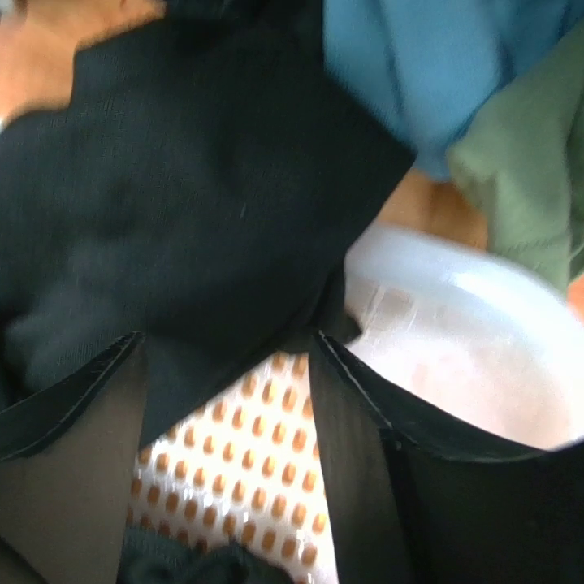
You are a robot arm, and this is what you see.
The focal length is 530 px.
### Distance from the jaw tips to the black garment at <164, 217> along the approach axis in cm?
Approx. 1.6 centimetres.

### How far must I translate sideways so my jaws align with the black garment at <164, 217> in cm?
1.5 centimetres left.

